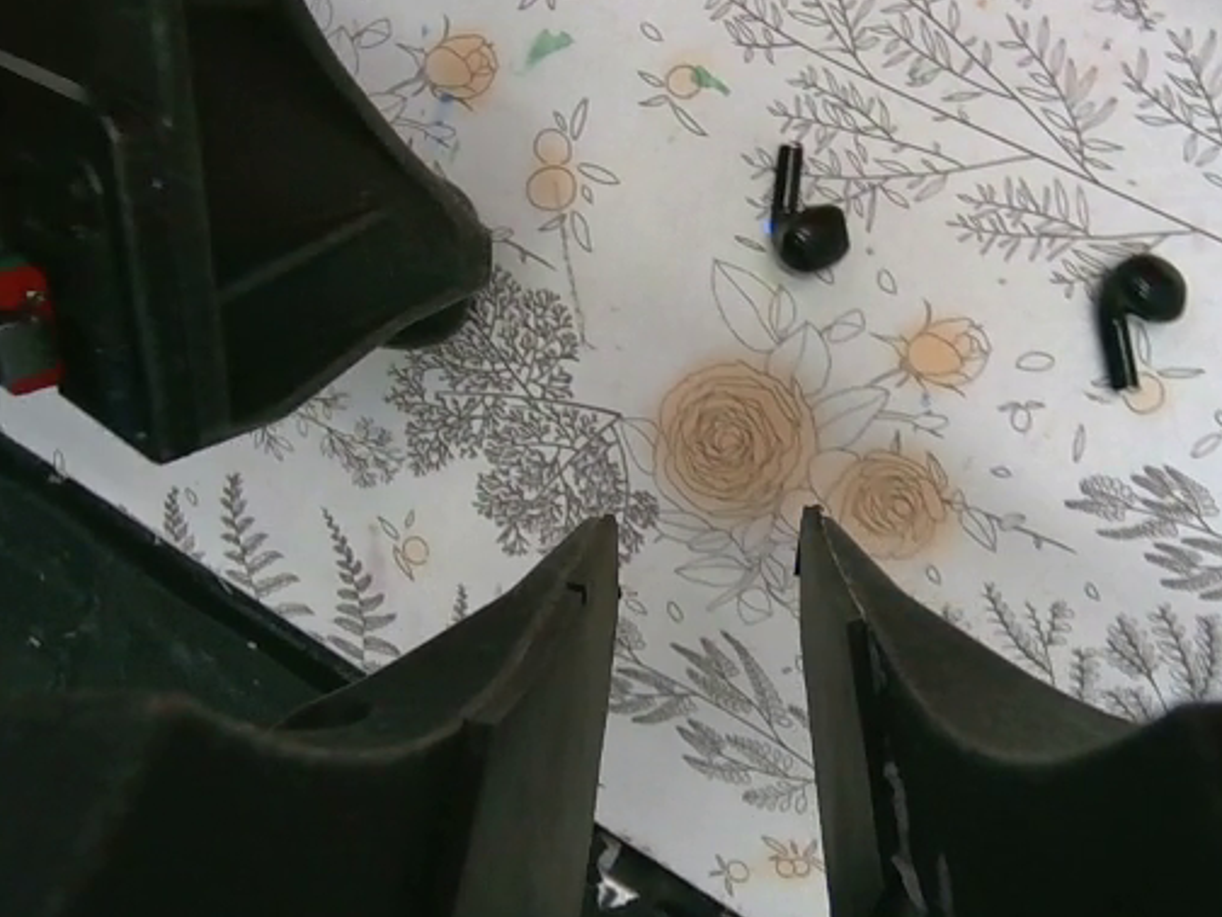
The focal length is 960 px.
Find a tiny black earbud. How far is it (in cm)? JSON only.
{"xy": [1143, 287], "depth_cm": 21.0}
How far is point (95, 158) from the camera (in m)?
0.117
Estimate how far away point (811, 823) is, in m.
0.245
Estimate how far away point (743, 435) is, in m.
0.238
